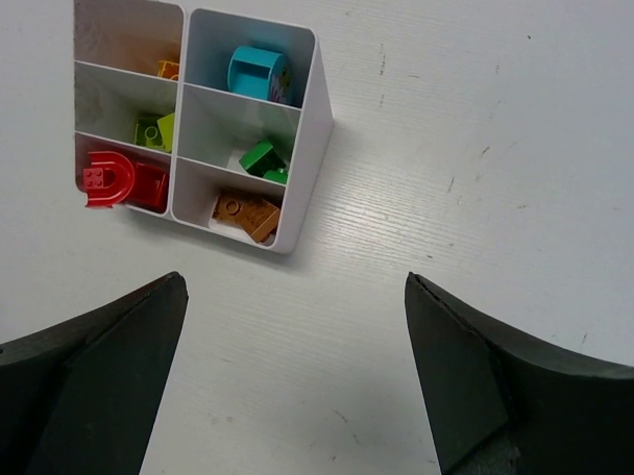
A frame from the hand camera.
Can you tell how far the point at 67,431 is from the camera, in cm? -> 7.8cm
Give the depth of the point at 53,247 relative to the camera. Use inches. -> 16.7in
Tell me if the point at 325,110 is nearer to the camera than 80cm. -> yes
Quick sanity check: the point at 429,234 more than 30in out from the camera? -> no
